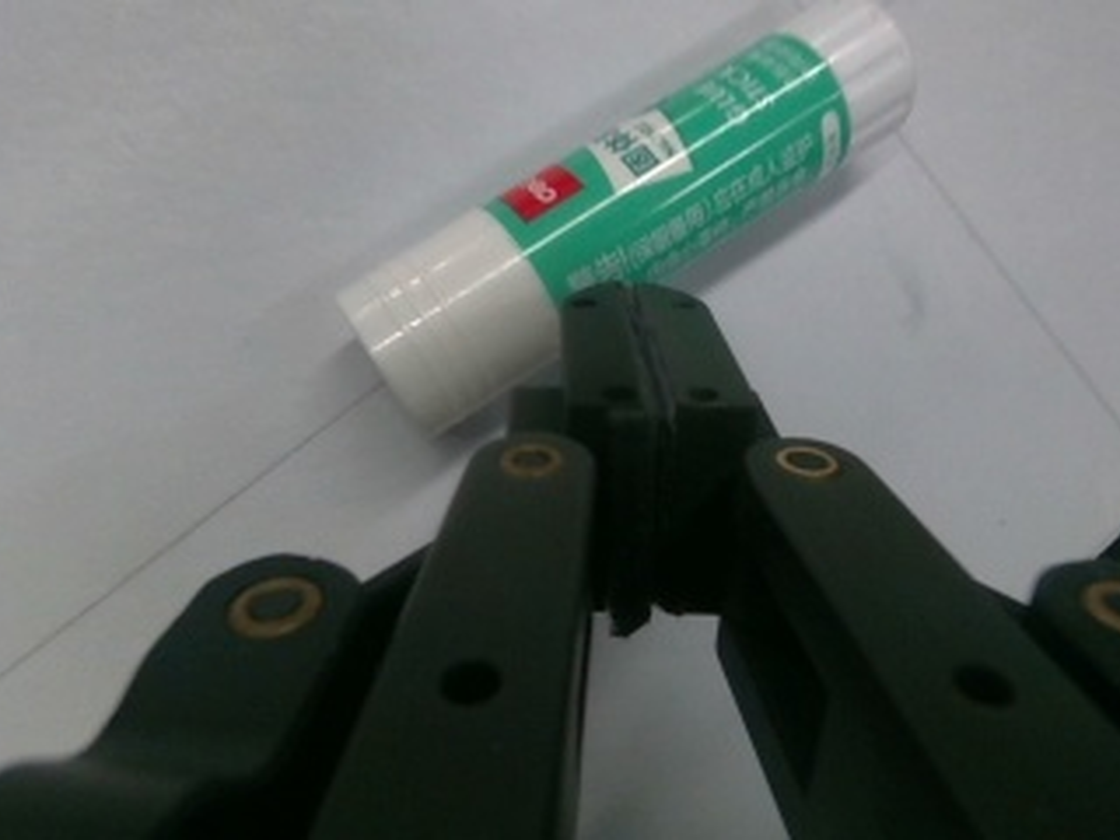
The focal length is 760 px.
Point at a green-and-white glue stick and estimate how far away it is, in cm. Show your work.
Position in the image: (628, 194)
Opposite edges: (597, 137), (682, 265)
Apparent span = sqrt((682 - 597)**2 + (265 - 137)**2) = 154 px
Physical span ~ 2.3 cm
Depth = focal length * physical span / apparent span = 760 * 2.3 / 154 = 11.4 cm
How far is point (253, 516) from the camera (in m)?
0.121
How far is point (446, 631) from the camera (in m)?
0.058
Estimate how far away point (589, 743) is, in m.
0.125
